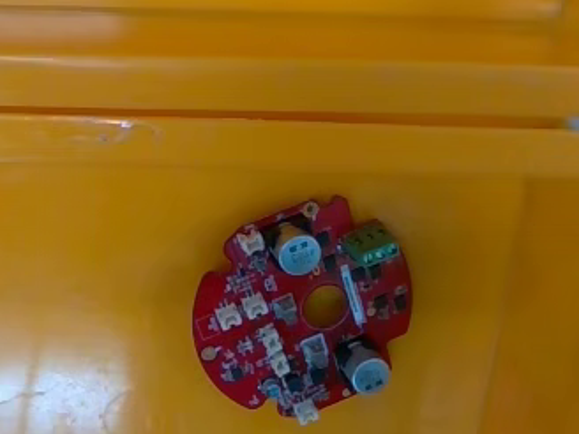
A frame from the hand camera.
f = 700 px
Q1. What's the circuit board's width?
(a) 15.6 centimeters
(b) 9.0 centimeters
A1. (b)

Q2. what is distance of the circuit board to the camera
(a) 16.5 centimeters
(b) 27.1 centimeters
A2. (b)

